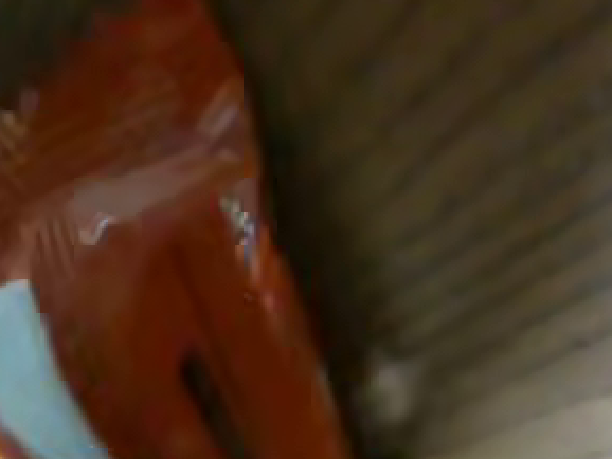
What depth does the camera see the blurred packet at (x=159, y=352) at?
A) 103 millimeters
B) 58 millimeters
B
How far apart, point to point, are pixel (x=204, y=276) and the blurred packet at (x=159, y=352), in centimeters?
0.8 centimeters
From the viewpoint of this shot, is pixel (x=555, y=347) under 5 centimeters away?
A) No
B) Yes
A
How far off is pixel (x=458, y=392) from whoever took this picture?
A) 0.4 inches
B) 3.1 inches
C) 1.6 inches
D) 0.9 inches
B
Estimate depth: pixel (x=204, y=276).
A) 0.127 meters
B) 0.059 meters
B
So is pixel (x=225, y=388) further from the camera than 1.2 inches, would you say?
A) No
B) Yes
B
